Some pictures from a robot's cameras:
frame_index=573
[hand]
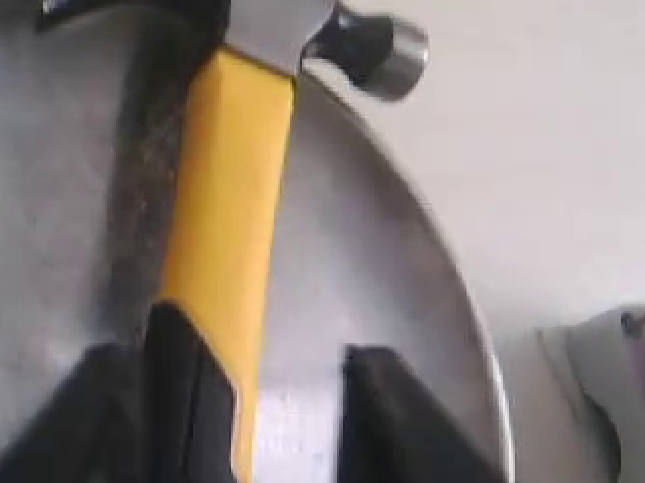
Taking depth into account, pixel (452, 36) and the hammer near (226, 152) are 6.1 inches apart.
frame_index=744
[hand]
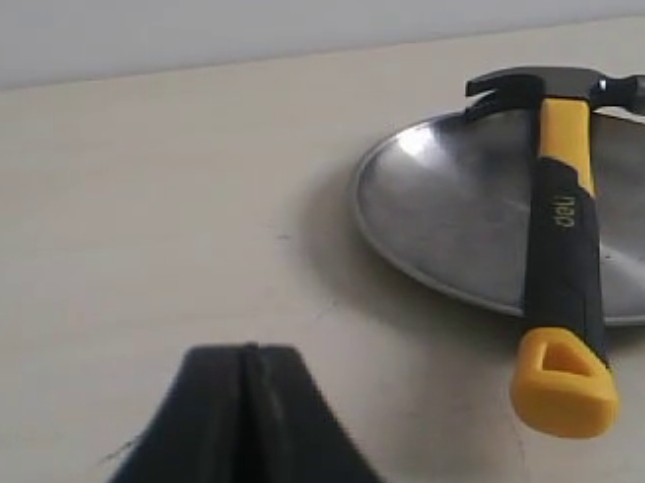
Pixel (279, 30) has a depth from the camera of 27.3 inches.
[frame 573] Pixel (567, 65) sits 14.8 inches from the camera.
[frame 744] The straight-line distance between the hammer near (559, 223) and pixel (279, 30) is 13.1 inches.
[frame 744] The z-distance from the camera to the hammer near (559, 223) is 16.6 inches.
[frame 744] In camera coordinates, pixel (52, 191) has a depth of 21.5 inches.
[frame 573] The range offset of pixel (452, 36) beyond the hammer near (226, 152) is 5.1 inches.
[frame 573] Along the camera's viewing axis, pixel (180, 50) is 9.9 inches out.
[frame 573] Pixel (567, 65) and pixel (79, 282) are 8.8 inches apart.
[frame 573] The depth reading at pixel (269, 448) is 9.7 inches.
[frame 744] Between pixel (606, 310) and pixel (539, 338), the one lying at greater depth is pixel (606, 310).
